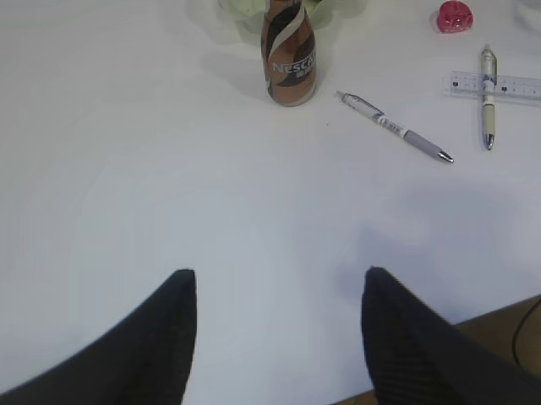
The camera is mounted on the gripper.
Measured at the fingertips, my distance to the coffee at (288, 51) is 34 cm.
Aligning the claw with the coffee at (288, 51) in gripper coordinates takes 1 cm right and 5 cm up.
